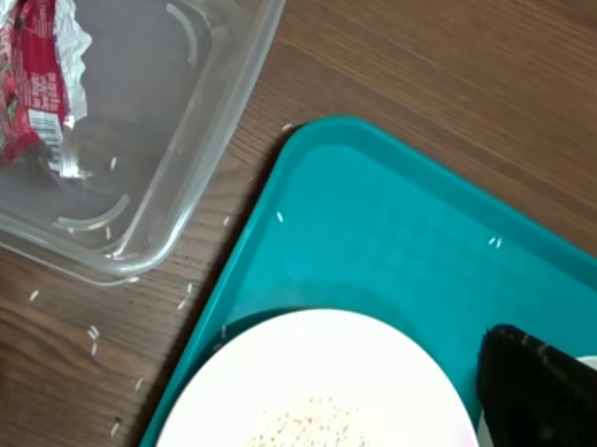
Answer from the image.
<question>What distance along the pointing axis separates the jaws from the teal tray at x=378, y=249?</question>
<answer>198 mm from the fingertips.</answer>
<question>does the white plate at x=320, y=365 fall within 90 mm of gripper tips</question>
<answer>nope</answer>
<question>Need the left-right offset of the teal tray wrt the fingertips.</question>
<answer>92 mm right, approximately.</answer>
